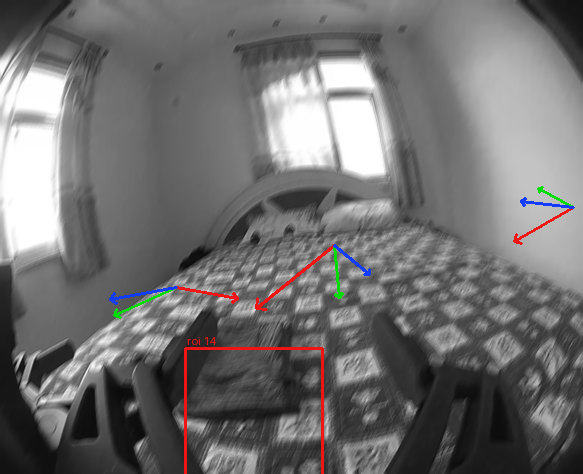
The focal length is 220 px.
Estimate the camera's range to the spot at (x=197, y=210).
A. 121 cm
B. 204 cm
B.
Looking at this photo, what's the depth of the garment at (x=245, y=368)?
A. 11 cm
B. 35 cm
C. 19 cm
B.
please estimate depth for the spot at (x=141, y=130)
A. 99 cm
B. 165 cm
B.
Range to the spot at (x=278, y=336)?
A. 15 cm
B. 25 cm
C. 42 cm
C.
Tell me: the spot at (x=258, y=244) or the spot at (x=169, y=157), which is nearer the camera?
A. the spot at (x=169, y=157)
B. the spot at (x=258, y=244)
B.
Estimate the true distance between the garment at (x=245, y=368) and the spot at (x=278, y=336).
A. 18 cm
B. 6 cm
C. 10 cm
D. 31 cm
C.
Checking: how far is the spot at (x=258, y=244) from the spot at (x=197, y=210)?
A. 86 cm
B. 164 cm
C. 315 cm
A.
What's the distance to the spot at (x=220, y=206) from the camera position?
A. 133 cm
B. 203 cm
B.
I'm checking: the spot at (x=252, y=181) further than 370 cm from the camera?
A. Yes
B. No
B.
